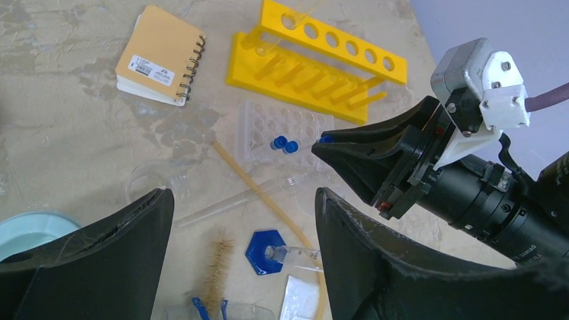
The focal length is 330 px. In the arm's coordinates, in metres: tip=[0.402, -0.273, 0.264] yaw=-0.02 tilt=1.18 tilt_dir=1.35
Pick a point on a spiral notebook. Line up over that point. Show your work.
Spiral notebook: at (161, 55)
Spot straight below the gripper: (155, 223)
Error right in the picture ≈ -0.014 m
Error up in the picture ≈ 0.193 m
Picture right, in the arm's axes = (cos(yaw), sin(yaw)) = (cos(-0.02), sin(-0.02)) = (1.000, -0.020)
Picture up, in the arm's axes = (-sin(yaw), cos(yaw)) = (0.020, 1.000)
Move = error right × picture right + error up × picture up = -0.014 × (1.000, -0.020) + 0.193 × (0.020, 1.000) = (-0.010, 0.193) m
New position = tip + move = (0.402, -0.273) + (-0.010, 0.193) = (0.392, -0.080) m
Length of the move = √((-0.010)² + 0.193²) = 0.193 m
Lined up already (within 0.02 m)? 0.193 ≥ 0.02, so no
